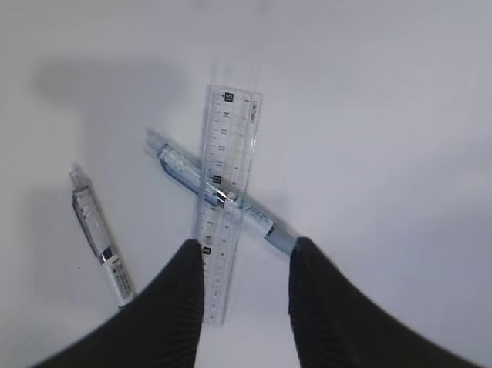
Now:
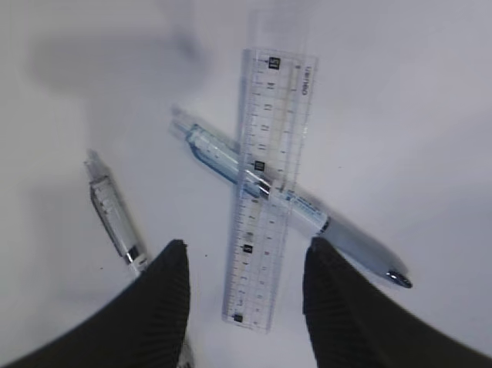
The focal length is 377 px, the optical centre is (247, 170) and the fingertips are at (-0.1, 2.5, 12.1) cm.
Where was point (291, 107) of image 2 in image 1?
[242, 132]
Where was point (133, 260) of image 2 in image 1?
[106, 260]
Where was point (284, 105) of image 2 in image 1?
[236, 130]
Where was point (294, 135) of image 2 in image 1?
[244, 154]
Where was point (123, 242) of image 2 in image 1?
[99, 243]
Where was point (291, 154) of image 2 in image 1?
[243, 170]
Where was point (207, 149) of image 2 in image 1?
[174, 165]
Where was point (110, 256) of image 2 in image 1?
[85, 257]
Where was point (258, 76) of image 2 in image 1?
[216, 107]
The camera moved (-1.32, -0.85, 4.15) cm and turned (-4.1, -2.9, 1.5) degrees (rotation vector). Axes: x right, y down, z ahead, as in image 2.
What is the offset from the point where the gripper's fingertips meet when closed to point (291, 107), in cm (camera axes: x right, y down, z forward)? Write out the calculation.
In image 1: (242, 132)
Lens distortion: small
Without the rotation = (242, 132) rotated by (4.1, 2.9, -1.5) degrees = (260, 104)
Disparity in x = 260 - 291 = -31 px
Pixels from centre = 260 - 247 = 13 px
Depth = (focal length · move right - pixels from centre · move ahead) / disparity = (377 · (-1.32) - 13 · 4.15) / (-31) = (-497.64 - 53.95) / (-31) = -551.59 / (-31) = 17.8 cm
Right of the camera = (x - centre x) · depth / focal length = (291 - 247) · 17.8 / 377 = 2.1 cm
Down from the camera = (y - centre y) · depth / focal length = (107 - 170) · 17.8 / 377 = -3.0 cm
Offset = (right, down, depth) - fingertips = (2.1, -3.0, 17.8) - (-0.1, 2.5, 12.1) = (2.2, -5.5, 5.7) cm
Would closing now pinch that exact spot? no
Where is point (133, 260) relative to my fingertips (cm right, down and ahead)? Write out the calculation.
In image 1: (106, 260)
Lens distortion: small
Without the rotation = (106, 260) rotated by (4.1, 2.9, -1.5) degrees = (131, 234)
Disparity in y = 234 - 260 = -26 px
Pixels from centre = 234 - 170 = 64 px
Depth = (focal length · move down - pixels from centre · move ahead) / disparity = (377 · (-0.85) - 64 · 4.15) / (-26) = (-320.45 - 265.6) / (-26) = -586.05 / (-26) = 22.5 cm
Right of the camera = (x - centre x) · depth / focal length = (133 - 247) · 22.5 / 377 = -6.8 cm
Down from the camera = (y - centre y) · depth / focal length = (260 - 170) · 22.5 / 377 = 5.4 cm
Offset = (right, down, depth) - fingertips = (-6.8, 5.4, 22.5) - (-0.1, 2.5, 12.1) = (-6.7, 2.9, 10.4) cm
Would closing now pinch that exact spot? no
